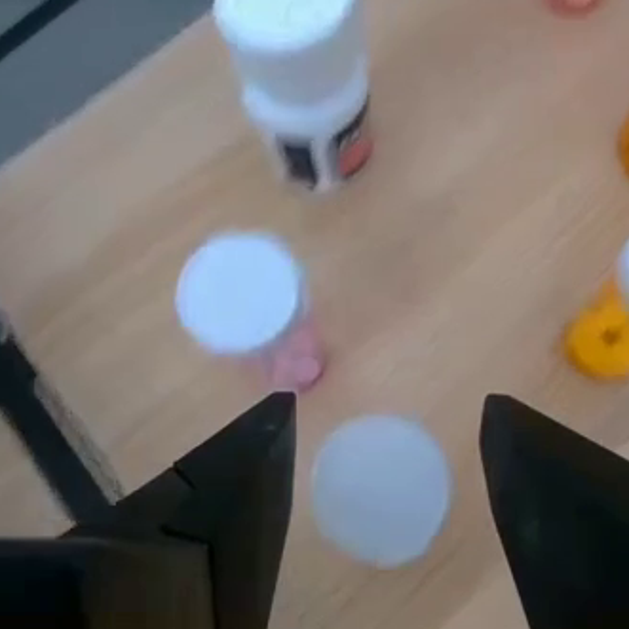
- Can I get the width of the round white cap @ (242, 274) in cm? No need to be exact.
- Around 3 cm.
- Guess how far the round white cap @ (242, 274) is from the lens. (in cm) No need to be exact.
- Around 13 cm.
